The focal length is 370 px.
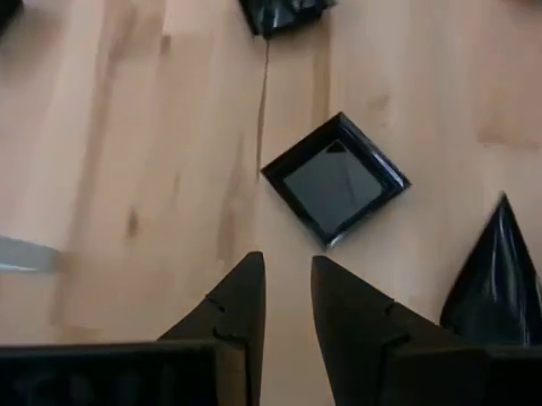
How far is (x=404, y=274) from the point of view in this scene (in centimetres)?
20.6

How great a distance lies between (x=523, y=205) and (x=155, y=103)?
0.804ft

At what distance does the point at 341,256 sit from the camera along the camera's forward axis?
214mm

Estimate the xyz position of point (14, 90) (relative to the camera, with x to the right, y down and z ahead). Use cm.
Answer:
(-21.2, -9.3, 29.2)

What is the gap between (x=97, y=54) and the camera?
0.946 ft

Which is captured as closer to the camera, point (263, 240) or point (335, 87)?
point (263, 240)

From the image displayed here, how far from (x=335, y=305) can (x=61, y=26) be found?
13.51 inches

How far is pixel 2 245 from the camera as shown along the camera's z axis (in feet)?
0.646

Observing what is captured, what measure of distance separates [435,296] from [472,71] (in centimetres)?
14.4

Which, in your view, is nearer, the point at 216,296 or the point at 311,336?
the point at 216,296

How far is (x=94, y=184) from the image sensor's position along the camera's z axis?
0.253 m

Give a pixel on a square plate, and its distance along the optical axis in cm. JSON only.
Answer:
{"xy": [337, 178], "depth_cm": 22.1}

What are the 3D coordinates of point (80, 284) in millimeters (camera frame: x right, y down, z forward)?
(-124, 53, 232)

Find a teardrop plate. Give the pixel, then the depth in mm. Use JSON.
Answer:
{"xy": [498, 285], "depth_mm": 183}

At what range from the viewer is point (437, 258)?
0.675ft

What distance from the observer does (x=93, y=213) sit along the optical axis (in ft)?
0.809

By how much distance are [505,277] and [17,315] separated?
29.0cm

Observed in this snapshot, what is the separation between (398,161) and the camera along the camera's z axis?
0.226m

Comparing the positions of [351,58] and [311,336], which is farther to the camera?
[351,58]
